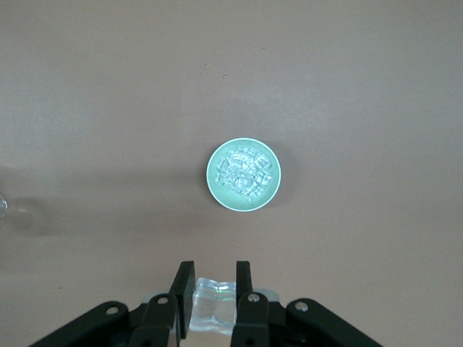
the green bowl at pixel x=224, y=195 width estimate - 0.138 metres
